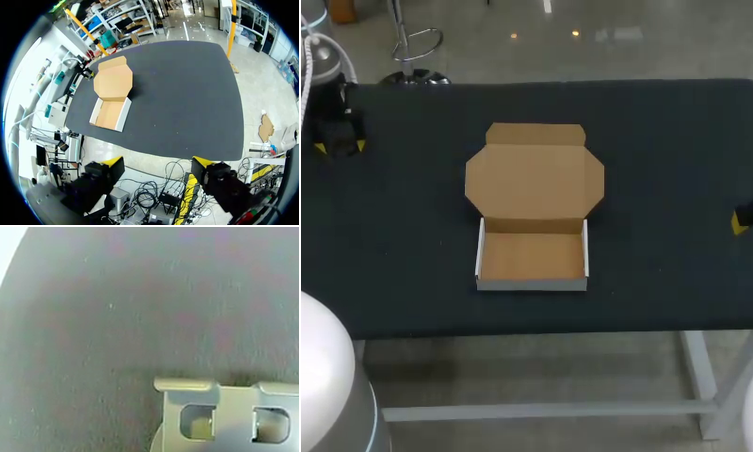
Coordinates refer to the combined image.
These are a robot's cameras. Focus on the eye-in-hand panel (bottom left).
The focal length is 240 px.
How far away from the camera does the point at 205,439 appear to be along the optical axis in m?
0.09

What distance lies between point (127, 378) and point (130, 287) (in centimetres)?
5.2

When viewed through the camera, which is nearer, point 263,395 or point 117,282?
point 263,395

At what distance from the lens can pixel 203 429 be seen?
92mm

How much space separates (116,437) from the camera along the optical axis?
11.9 cm

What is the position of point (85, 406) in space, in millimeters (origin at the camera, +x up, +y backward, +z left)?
(-35, -131, 38)

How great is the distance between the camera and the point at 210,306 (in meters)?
0.12

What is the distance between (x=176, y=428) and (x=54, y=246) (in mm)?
171

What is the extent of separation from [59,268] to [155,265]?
0.256 feet

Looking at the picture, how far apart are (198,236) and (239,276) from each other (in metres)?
0.04

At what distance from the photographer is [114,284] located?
0.14 m

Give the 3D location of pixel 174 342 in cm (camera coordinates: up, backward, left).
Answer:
(-0.1, -12.1, -1.3)

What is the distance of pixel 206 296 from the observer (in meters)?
0.12

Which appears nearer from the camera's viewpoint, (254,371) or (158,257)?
(254,371)

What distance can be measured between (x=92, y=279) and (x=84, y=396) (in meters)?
0.07

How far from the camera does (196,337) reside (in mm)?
118

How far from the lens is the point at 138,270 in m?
0.14

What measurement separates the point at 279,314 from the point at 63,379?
126mm

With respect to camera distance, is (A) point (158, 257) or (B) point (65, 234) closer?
(A) point (158, 257)

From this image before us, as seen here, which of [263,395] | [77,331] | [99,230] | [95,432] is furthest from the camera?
[99,230]

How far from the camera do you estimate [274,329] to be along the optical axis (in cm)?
10.6

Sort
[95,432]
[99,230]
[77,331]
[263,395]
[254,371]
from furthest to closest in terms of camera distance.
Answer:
1. [99,230]
2. [77,331]
3. [95,432]
4. [254,371]
5. [263,395]

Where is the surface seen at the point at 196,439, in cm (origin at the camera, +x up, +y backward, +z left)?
(-4.0, -9.1, -1.8)
